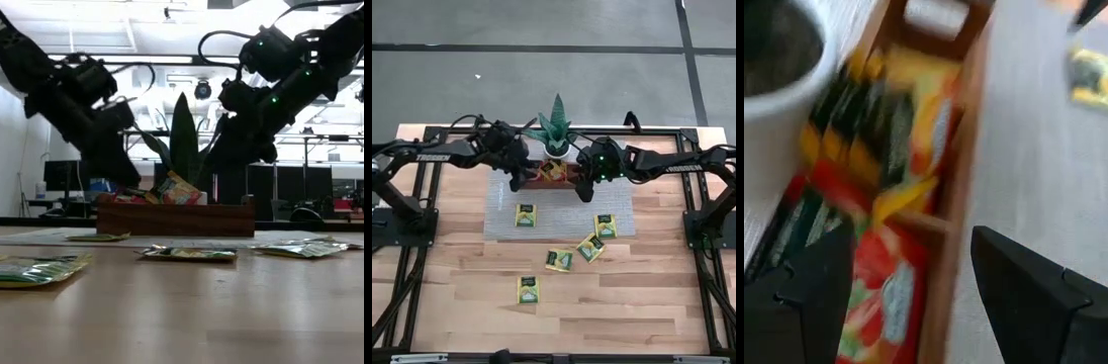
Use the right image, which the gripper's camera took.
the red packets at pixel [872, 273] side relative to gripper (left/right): left
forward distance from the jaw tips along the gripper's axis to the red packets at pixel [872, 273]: 0.5 inches
